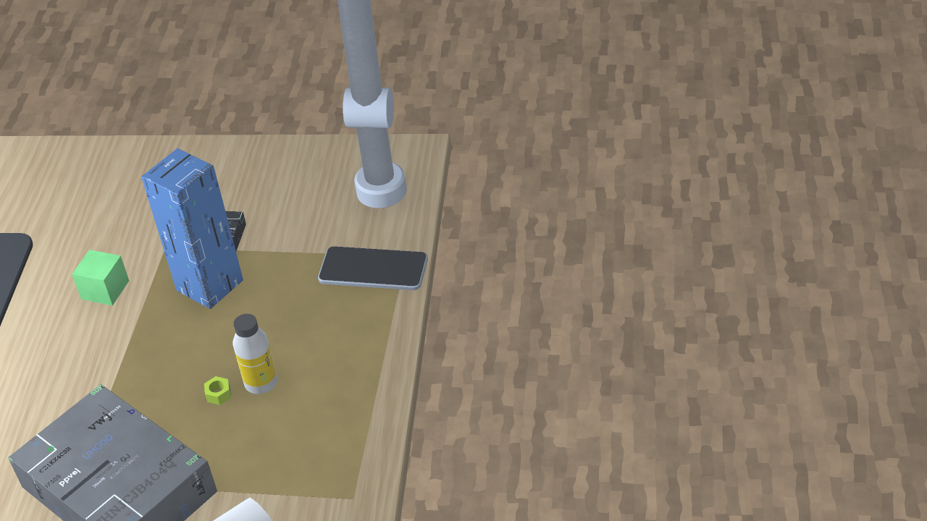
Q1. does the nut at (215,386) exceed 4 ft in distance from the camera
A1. yes

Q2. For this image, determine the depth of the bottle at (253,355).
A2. 6.2 ft or so.

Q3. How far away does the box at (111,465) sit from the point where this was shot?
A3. Estimated at 5.9 ft.

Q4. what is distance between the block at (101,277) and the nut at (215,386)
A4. The distance is about 0.8 ft.

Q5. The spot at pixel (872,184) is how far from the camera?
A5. 11.0 ft from the camera.

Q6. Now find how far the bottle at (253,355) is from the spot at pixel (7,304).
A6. ~1.4 ft

